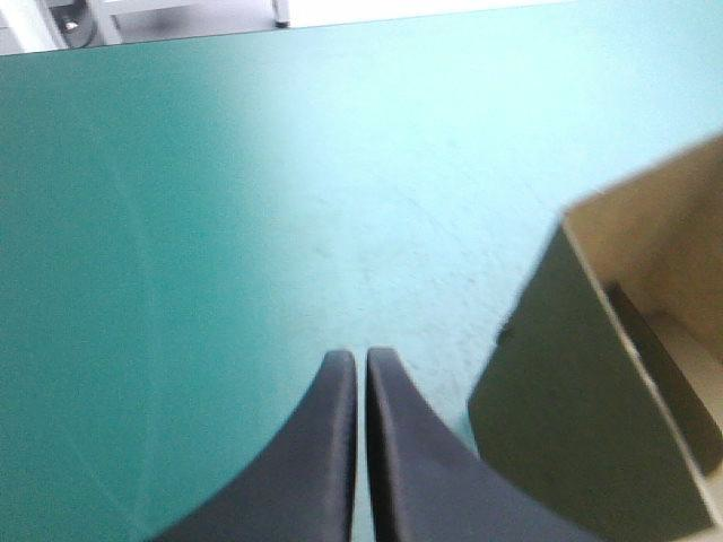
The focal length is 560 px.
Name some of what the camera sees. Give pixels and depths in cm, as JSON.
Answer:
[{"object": "teal-green cover", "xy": [453, 171], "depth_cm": 48.2}]

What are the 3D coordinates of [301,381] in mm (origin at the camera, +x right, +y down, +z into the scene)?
(-37, 91, 367)

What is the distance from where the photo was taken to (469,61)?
1.879 feet

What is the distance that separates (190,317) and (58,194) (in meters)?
0.168

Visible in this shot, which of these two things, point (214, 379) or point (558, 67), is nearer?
point (214, 379)

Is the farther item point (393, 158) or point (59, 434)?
point (393, 158)

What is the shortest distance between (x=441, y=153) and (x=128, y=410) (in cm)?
31.9

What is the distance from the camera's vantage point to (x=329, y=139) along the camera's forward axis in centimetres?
50.2

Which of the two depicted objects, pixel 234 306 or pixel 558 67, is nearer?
pixel 234 306

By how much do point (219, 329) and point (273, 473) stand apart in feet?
1.075

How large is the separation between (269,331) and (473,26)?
415 mm

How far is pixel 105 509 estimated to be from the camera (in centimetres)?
31.9

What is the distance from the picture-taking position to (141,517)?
1.039 ft

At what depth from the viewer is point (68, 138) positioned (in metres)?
0.495

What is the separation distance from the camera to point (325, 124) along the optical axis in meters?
0.514

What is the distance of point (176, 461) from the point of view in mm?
335

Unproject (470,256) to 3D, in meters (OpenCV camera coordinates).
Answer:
(0.087, 0.010, 0.429)

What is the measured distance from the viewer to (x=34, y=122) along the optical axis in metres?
0.506
